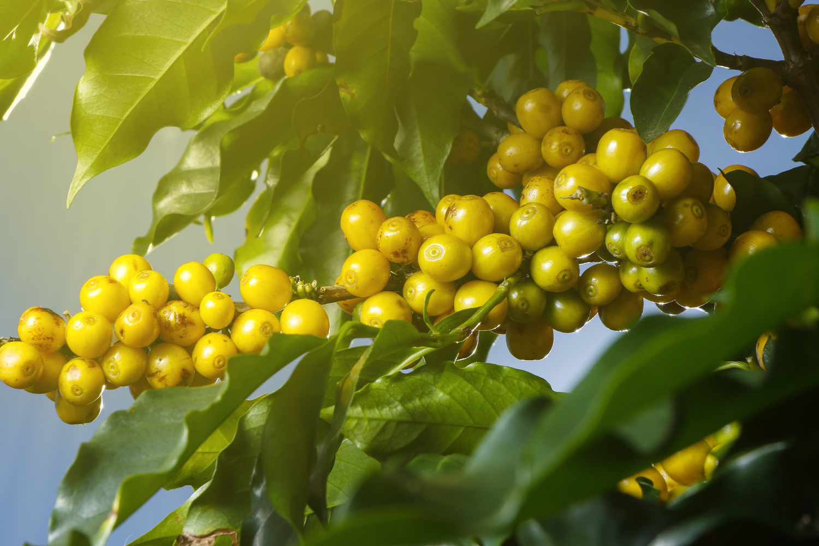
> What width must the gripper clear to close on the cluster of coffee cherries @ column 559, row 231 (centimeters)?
Looks like 6.3 centimeters.
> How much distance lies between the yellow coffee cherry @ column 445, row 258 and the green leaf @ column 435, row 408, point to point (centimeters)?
That's roughly 3.8 centimeters.
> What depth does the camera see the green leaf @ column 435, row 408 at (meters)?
0.184 meters or so.
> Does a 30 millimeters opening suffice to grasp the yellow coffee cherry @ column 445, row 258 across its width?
yes
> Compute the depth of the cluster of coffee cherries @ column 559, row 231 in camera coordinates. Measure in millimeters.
Around 192 millimeters.
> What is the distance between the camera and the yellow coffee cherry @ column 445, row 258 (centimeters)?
It's 19.4 centimeters away.
